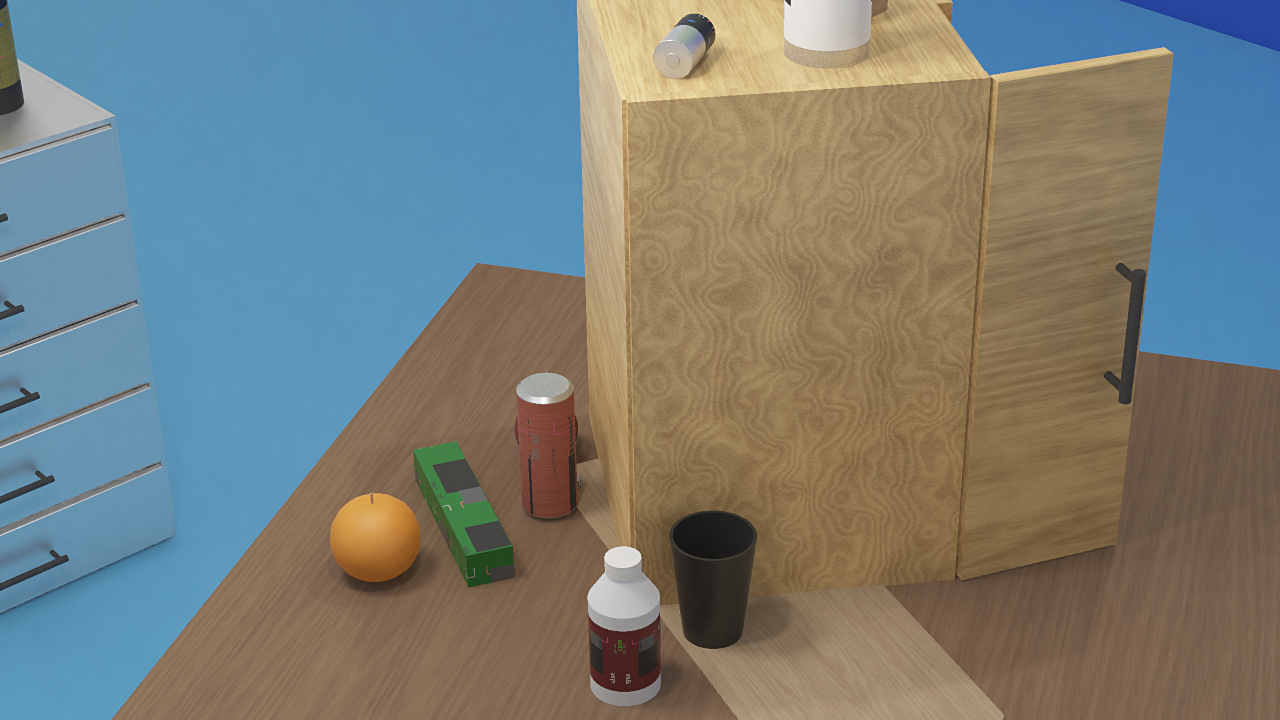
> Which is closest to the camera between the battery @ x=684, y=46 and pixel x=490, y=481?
The battery @ x=684, y=46 is closer.
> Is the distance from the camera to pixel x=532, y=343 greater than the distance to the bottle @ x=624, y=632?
Yes.
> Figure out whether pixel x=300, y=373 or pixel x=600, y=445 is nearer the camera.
Pixel x=600, y=445 is nearer.
